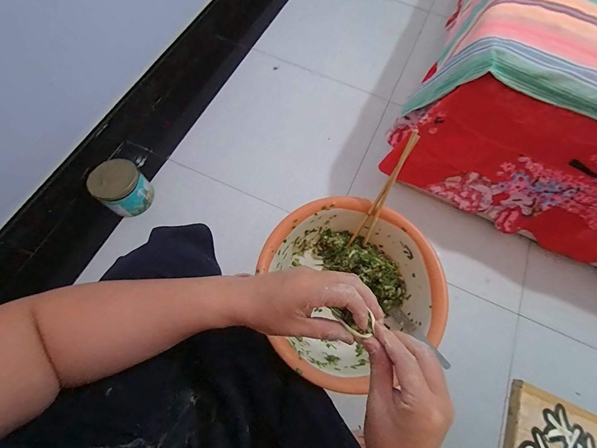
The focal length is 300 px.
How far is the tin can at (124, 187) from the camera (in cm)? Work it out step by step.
Opposite edges: (101, 163), (142, 213)
Real size ≈ 18.9 cm
Apparent size = √((142 − 101)² + (213 − 163)²) = 65 px
Distance from the camera = focal length × real size ÷ apparent size = 300 × 18.9 ÷ 65 = 87.2 cm
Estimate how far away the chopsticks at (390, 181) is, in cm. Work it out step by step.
Opposite edges: (417, 130), (350, 244)
Real size ≈ 21.3 cm
Apparent size = √((417 − 350)² + (244 − 130)²) = 132 px
Distance from the camera = focal length × real size ÷ apparent size = 300 × 21.3 ÷ 132 = 48.4 cm
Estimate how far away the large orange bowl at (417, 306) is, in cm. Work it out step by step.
Opposite edges: (351, 196), (352, 395)
Real size ≈ 33.9 cm
Apparent size = √((352 − 351)² + (395 − 196)²) = 199 px
Distance from the camera = focal length × real size ÷ apparent size = 300 × 33.9 ÷ 199 = 51.1 cm
